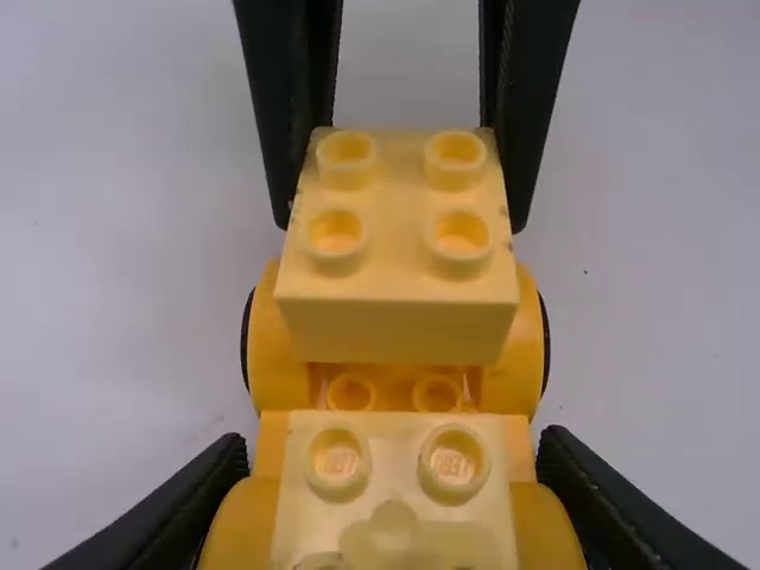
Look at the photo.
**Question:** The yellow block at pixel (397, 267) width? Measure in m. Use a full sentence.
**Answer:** The width of the yellow block at pixel (397, 267) is 0.032 m.

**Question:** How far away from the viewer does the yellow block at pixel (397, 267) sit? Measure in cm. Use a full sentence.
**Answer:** Relative to the camera, the yellow block at pixel (397, 267) sits at a depth of 6.4 cm.

